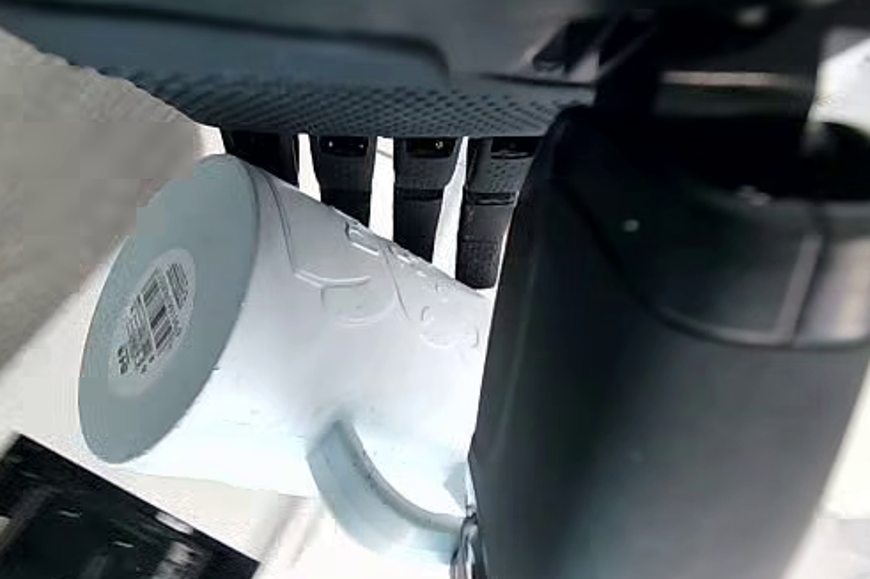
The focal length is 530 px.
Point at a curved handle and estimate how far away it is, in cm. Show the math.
Location: (372, 512)
Opposite edges: (312, 449), (448, 563)
Size in the image = sqrt((448 - 312)**2 + (563 - 449)**2) = 177 px
True size ~ 3.1 cm
Distance from the camera = focal length * true size / size in the image = 530 * 3.1 / 177 = 9.3 cm
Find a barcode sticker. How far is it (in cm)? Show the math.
Location: (153, 326)
Opposite edges: (125, 393), (184, 251)
Size in the image = sqrt((184 - 125)**2 + (393 - 251)**2) = 154 px
True size ~ 3.0 cm
Distance from the camera = focal length * true size / size in the image = 530 * 3.0 / 154 = 10.3 cm
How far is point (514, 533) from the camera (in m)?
0.067
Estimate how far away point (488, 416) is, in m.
0.073
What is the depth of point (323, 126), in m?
0.095
